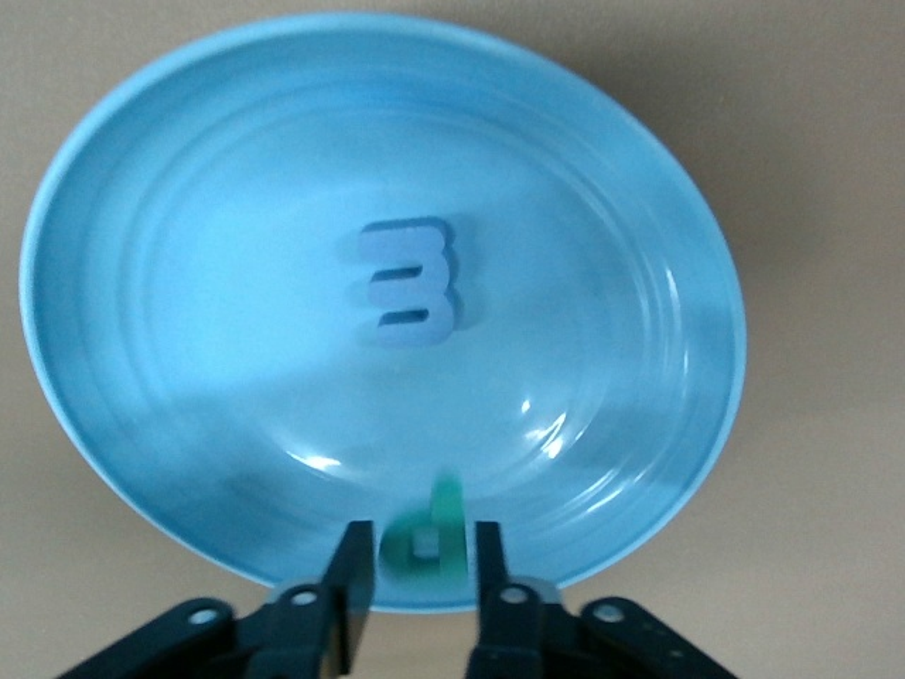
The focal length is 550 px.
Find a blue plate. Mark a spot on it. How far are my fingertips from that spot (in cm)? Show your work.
Where the fingertips would meet: at (422, 552), depth ≈ 16.4 cm
Blue plate: at (359, 265), depth ≈ 15.5 cm
Forward = object depth - fingertip depth = 15.5 - 16.4 = -0.9 cm
Right of the fingertips ≈ -1.7 cm
Down from the fingertips ≈ -8.5 cm
Straight-line distance = sqrt(forward^2 + right^2 + down^2) = sqrt((-0.9)^2 + (-1.7)^2 + (-8.5)^2) = 8.7 cm
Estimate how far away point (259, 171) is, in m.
0.140
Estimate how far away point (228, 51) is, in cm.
11.0
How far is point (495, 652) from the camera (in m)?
0.091
